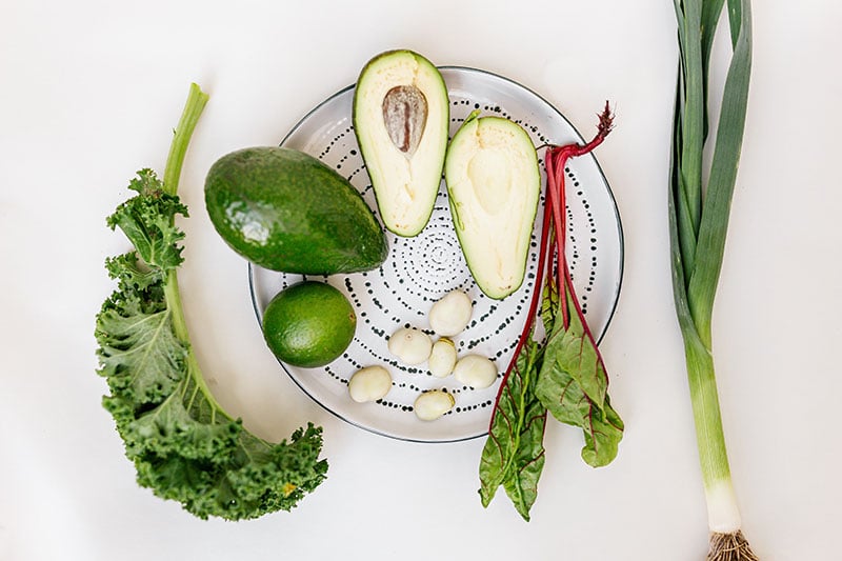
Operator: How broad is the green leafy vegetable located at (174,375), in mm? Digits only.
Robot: 136
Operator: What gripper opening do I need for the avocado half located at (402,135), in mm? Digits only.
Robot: 55
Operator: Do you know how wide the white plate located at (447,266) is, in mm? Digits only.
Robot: 248
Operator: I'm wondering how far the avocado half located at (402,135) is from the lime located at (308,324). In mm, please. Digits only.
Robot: 131
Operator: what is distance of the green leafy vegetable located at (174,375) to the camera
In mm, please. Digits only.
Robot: 702
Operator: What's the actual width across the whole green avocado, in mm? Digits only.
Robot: 71
